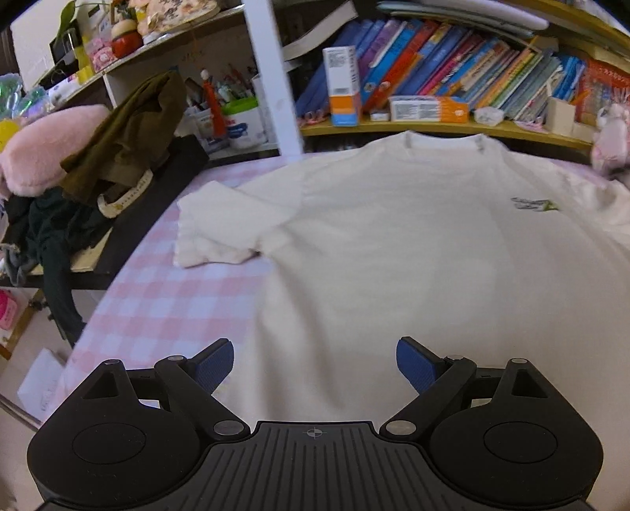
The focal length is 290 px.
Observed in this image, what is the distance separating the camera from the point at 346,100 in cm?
43.2

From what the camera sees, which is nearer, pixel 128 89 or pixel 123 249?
pixel 123 249

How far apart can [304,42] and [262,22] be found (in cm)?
8.4

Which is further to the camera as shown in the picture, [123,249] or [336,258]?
[123,249]

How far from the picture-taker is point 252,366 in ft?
0.698

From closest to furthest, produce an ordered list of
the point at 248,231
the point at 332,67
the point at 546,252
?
the point at 546,252 < the point at 248,231 < the point at 332,67

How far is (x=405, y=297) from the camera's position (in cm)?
24.0

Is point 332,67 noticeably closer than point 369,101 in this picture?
Yes

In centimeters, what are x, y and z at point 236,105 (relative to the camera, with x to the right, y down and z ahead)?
(-17.1, -35.7, 54.4)

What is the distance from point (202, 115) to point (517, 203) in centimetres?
68.4

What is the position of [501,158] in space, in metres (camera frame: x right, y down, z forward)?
(0.308, -0.187, 0.392)

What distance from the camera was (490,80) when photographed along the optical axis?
409 mm

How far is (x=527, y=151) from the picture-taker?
43.2 cm

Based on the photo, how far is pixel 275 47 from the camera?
0.364 m

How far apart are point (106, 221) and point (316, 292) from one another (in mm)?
398

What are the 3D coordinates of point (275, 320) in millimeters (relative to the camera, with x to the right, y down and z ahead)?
(-34, 42, 243)

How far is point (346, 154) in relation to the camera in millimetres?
460

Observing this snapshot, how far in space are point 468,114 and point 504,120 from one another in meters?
0.083

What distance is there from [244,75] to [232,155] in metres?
0.243

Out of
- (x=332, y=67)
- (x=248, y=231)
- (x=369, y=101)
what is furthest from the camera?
(x=369, y=101)

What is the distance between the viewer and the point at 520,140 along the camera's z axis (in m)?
0.427

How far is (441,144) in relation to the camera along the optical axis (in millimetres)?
437

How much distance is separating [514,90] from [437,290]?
50.4 centimetres
